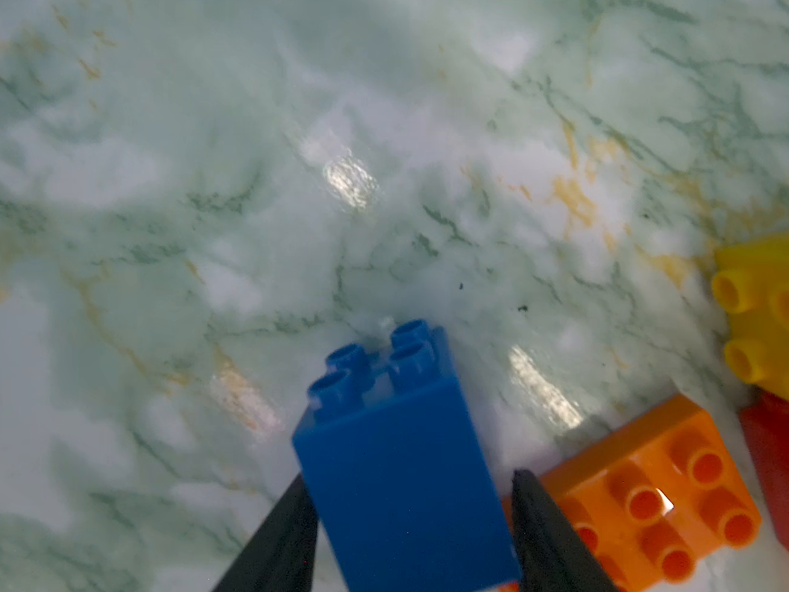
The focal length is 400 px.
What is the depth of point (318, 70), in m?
0.096
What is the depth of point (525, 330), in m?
0.103
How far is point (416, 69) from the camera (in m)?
0.097
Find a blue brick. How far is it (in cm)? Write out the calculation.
Pixel: (401, 489)
Opposite edges: (313, 500), (479, 446)
Apparent span = sqrt((479 - 313)^2 + (500 - 446)^2) = 175 px
Real span: about 3.1 cm
Distance = focal length * real span / apparent span = 400 * 3.1 / 175 = 7.1 cm
